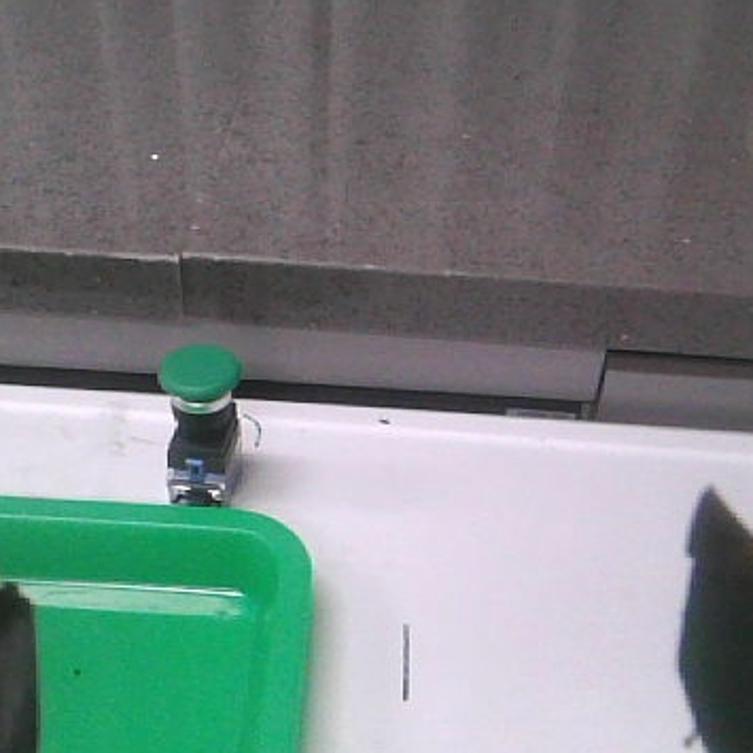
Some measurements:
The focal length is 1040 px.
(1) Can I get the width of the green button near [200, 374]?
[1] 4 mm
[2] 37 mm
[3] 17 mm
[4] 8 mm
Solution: [2]
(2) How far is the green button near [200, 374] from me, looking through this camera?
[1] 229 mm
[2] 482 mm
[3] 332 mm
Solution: [2]
